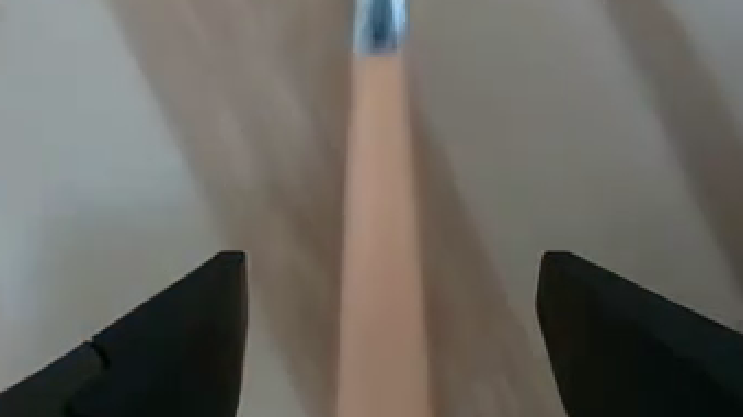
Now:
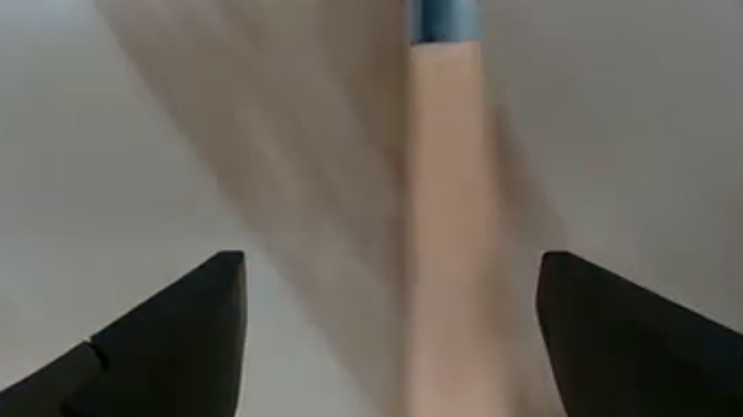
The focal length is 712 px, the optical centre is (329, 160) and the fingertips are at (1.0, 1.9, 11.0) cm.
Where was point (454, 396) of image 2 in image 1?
[381, 398]
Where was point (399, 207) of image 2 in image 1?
[337, 198]
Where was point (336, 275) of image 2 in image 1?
[281, 261]
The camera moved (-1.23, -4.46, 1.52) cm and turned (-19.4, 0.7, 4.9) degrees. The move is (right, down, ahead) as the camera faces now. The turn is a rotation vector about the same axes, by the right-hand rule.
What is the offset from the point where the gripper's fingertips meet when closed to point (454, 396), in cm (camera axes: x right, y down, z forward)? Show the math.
Same point in image 1: (381, 398)
Lens distortion: small
Corrected for the turn = (381, 398) rotated by (19.4, -0.7, -4.9) degrees = (379, 144)
Shift in y = 144 - 396 = -252 px
Pixels from centre = 144 - 160 = -16 px
Depth = (focal length * move down - pixels from centre * move ahead) / shift = (712 * (-4.46) - (-16) * 1.52) / (-252) = (-3175.52 - (-24.32)) / (-252) = -3151.2 / (-252) = 12.5 cm
Right of the camera = (x - centre x) * depth / focal length = (454 - 329) * 12.5 / 712 = 2.2 cm
Down from the camera = (y - centre y) * depth / focal length = (396 - 160) * 12.5 / 712 = 4.1 cm
From the fingertips = (right, down, depth) - fingertips = (2.2, 4.1, 12.5) - (1.0, 1.9, 11.0) = (1.2, 2.2, 1.5) cm
Is that point where the fingertips would close? no
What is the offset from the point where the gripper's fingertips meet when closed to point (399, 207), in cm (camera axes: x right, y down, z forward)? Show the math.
Same point in image 1: (337, 198)
Lens distortion: small
Corrected for the turn = (337, 198) rotated by (19.4, -0.7, -4.9) degrees = (321, -49)
Shift in y = -49 - 207 = -256 px
Pixels from centre = -49 - 160 = -209 px
Depth = (focal length * move down - pixels from centre * move ahead) / shift = (712 * (-4.46) - (-209) * 1.52) / (-256) = (-3175.52 - (-317.68)) / (-256) = -2857.84 / (-256) = 11.2 cm
Right of the camera = (x - centre x) * depth / focal length = (399 - 329) * 11.2 / 712 = 1.1 cm
Down from the camera = (y - centre y) * depth / focal length = (207 - 160) * 11.2 / 712 = 0.7 cm
From the fingertips = (right, down, depth) - fingertips = (1.1, 0.7, 11.2) - (1.0, 1.9, 11.0) = (0.1, -1.2, 0.2) cm
Is that point where the fingertips would close? maybe
